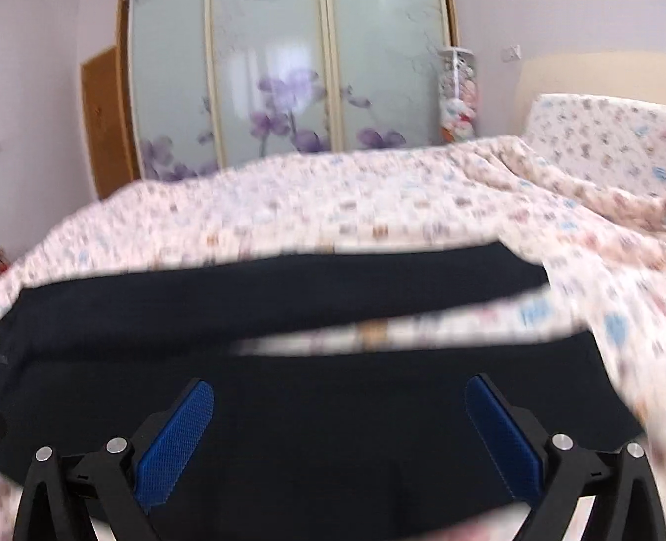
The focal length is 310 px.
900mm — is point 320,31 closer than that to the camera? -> No.
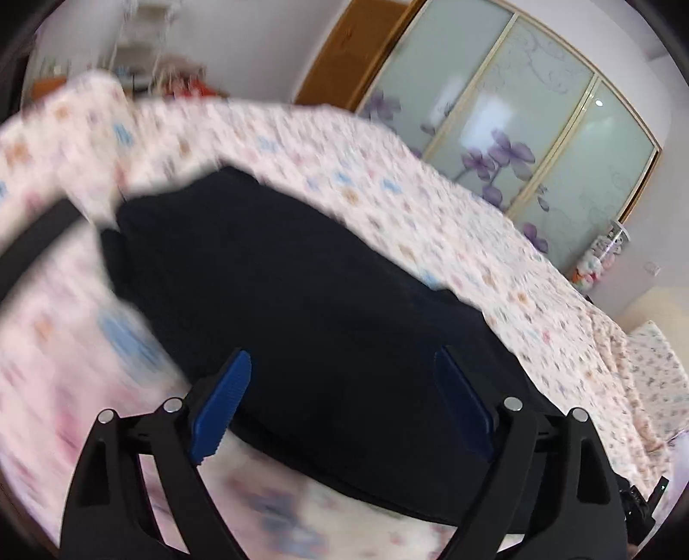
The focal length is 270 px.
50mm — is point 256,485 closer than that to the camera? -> No.
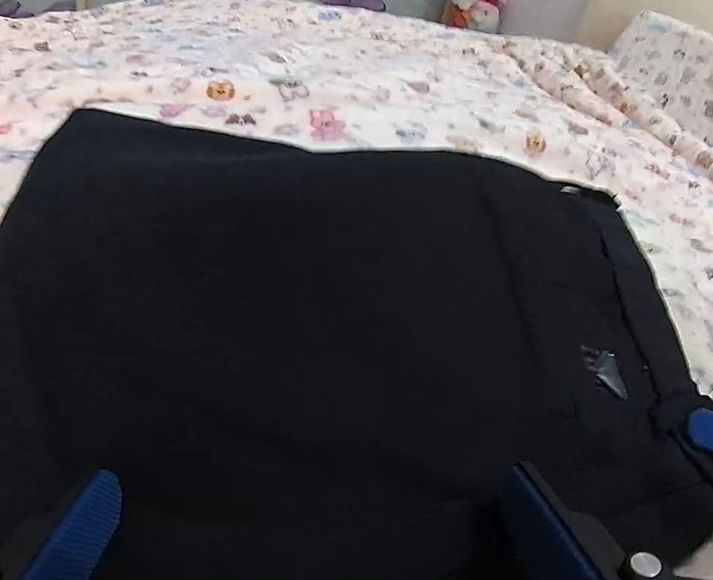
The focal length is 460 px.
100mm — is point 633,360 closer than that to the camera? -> No.
